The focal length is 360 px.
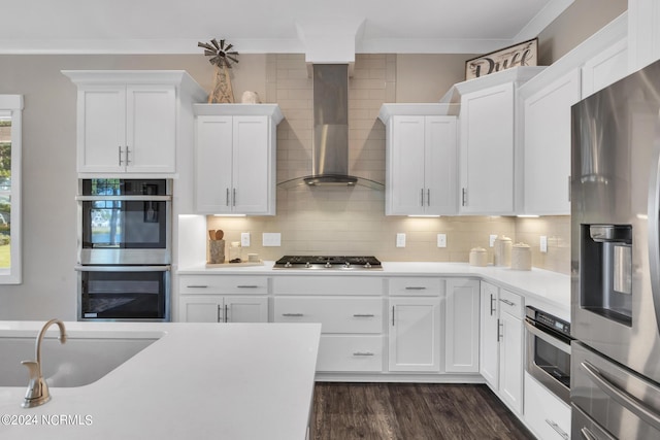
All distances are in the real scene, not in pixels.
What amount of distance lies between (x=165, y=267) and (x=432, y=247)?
233 cm

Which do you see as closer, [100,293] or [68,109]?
[100,293]

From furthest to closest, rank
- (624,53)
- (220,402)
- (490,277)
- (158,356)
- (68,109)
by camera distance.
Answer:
(68,109), (490,277), (624,53), (158,356), (220,402)

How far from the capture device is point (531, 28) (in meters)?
3.07

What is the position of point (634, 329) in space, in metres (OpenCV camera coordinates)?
(0.88, 0.32, 1.04)

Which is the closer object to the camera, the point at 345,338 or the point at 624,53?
the point at 624,53

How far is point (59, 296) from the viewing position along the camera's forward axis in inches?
132

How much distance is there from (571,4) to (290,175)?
8.39ft

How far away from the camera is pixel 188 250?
2977 mm

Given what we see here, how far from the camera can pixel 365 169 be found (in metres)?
3.43

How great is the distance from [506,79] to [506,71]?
0.21 feet

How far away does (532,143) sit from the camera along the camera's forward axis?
2555mm

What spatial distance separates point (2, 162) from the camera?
336 cm

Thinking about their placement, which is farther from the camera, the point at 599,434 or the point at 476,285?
the point at 476,285

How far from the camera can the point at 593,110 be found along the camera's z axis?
1.23 meters

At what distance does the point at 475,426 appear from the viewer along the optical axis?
2.32 metres

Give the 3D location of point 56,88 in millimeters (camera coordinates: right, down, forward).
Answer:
(-2561, -1234, 3357)

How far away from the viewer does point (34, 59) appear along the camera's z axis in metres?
3.37

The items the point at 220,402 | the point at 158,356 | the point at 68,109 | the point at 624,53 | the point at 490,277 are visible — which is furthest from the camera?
the point at 68,109

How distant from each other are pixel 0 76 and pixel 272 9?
2.68m

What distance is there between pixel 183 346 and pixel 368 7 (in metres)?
2.81

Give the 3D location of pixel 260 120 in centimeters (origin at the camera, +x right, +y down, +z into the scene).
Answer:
(-60, -86, 307)

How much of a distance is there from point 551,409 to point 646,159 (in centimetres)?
144
